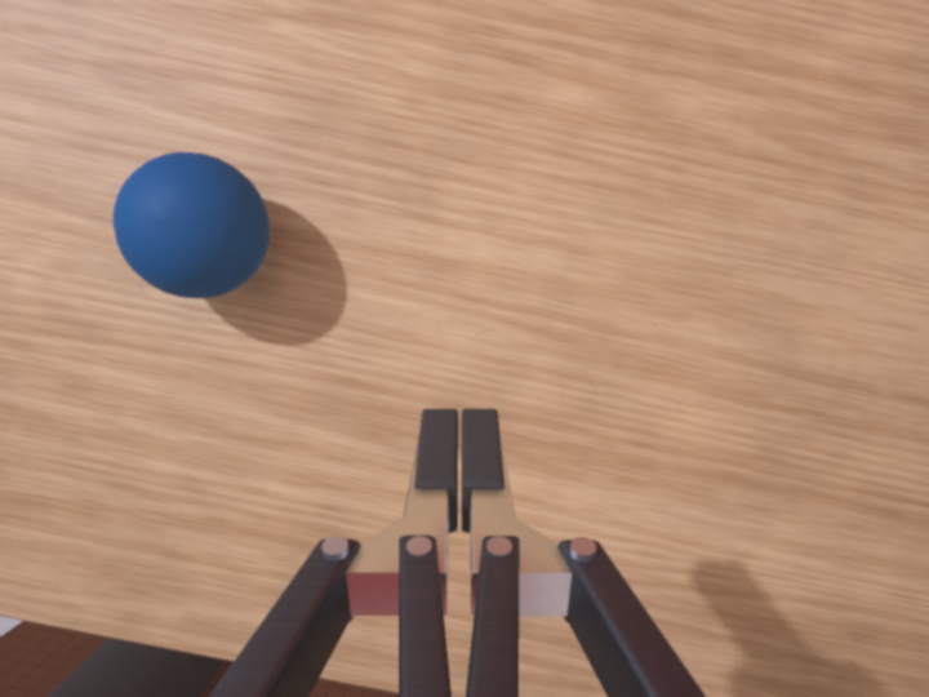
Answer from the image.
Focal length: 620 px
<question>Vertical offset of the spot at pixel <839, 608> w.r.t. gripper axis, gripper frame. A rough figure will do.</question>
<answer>Down by 7 inches</answer>
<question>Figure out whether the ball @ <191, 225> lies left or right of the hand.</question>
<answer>Left</answer>
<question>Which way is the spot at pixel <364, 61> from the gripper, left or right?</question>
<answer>Left</answer>
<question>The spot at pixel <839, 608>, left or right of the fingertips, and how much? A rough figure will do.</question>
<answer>Right by 8 inches</answer>
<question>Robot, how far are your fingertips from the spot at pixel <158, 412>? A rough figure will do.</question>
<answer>~8 inches</answer>
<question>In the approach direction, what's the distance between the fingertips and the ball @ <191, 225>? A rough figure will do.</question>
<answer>~4 inches</answer>
